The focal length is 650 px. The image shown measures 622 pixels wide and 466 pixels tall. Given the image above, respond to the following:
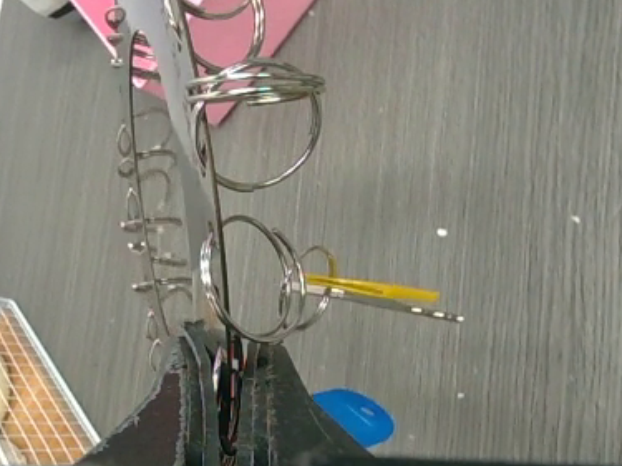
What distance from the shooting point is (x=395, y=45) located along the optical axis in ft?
1.232

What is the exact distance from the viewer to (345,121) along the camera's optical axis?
0.382 meters

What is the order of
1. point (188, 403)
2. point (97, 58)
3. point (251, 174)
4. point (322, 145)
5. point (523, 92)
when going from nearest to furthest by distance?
point (188, 403)
point (523, 92)
point (322, 145)
point (251, 174)
point (97, 58)

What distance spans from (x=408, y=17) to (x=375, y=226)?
0.119m

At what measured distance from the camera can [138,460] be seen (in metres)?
0.077

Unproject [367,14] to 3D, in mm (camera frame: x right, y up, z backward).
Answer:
(32, 127, -391)

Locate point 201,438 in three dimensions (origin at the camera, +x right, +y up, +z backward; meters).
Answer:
(-0.015, -0.028, -0.087)

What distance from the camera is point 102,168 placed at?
1.660 ft

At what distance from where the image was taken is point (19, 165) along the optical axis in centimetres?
57.9

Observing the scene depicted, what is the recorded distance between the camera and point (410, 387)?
32.3 centimetres

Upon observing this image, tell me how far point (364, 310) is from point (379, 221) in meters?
0.049

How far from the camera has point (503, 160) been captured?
32.4 centimetres

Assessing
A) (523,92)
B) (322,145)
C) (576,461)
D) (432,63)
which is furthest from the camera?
(322,145)

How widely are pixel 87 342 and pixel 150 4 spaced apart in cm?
38.9

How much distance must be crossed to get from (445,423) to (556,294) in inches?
3.07

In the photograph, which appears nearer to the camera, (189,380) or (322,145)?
(189,380)

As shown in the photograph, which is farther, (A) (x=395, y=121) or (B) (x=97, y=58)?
(B) (x=97, y=58)

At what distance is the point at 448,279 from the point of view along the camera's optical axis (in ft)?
1.067

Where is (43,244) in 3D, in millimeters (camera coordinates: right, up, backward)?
(-224, -9, -529)

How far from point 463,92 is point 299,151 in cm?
10.2

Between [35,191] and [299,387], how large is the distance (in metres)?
0.508

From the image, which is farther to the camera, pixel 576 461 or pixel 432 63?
pixel 432 63

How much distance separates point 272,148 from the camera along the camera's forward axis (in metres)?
0.409
